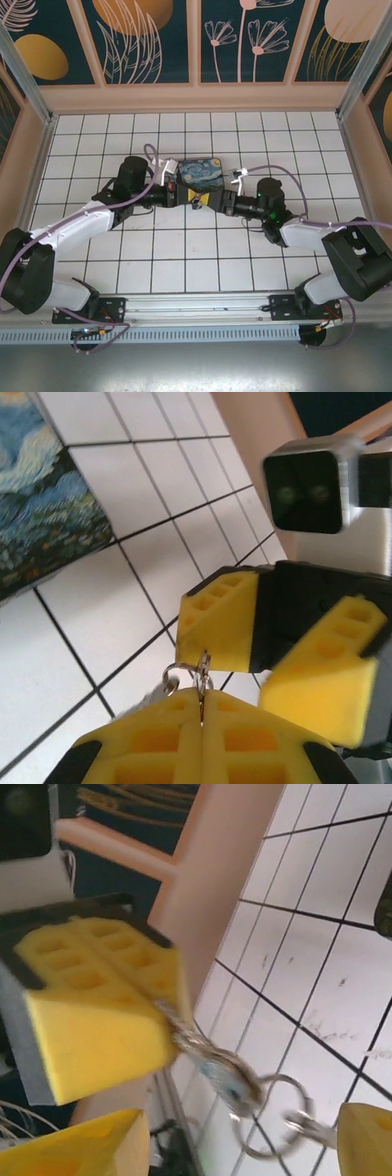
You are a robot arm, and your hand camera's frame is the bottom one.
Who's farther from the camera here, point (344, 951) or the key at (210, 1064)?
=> point (344, 951)
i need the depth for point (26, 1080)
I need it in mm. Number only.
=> 143
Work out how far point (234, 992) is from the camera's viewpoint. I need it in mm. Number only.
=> 549
